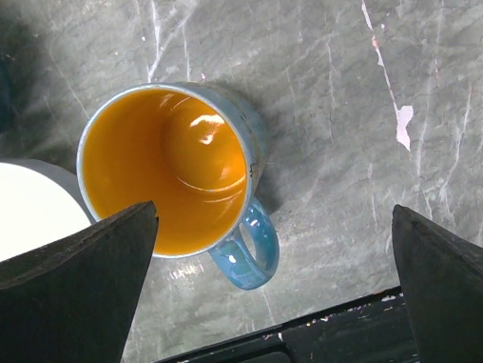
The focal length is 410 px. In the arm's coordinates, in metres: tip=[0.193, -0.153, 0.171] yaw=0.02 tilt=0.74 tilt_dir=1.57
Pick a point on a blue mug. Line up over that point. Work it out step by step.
Blue mug: at (134, 171)
Spot straight below the gripper: (278, 156)
Error right in the picture ≈ -0.085 m
Error up in the picture ≈ -0.001 m
Picture right, in the arm's axes = (cos(yaw), sin(yaw)) = (cos(0.02), sin(0.02)) = (1.000, 0.020)
Picture up, in the arm's axes = (-sin(yaw), cos(yaw)) = (-0.020, 1.000)
Move = error right × picture right + error up × picture up = -0.085 × (1.000, 0.020) + (-0.001) × (-0.020, 1.000) = (-0.085, -0.003) m
New position = tip + move = (0.193, -0.153) + (-0.085, -0.003) = (0.108, -0.156) m
Distance to move = √((-0.085)² + (-0.003)²) = 0.085 m
Lined up already (within 0.02 m)? 0.085 ≥ 0.02, so no
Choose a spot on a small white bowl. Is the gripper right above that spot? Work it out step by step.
Small white bowl: at (3, 207)
Spot straight below the gripper: (278, 156)
Error right in the picture ≈ -0.177 m
Error up in the picture ≈ -0.027 m
Picture right, in the arm's axes = (cos(yaw), sin(yaw)) = (cos(0.02), sin(0.02)) = (1.000, 0.020)
Picture up, in the arm's axes = (-sin(yaw), cos(yaw)) = (-0.020, 1.000)
Move = error right × picture right + error up × picture up = -0.177 × (1.000, 0.020) + (-0.027) × (-0.020, 1.000) = (-0.176, -0.031) m
New position = tip + move = (0.193, -0.153) + (-0.176, -0.031) = (0.017, -0.184) m
Distance to move = √((-0.176)² + (-0.031)²) = 0.179 m
Lined up (within 0.02 m)? 0.179 ≥ 0.02, so no
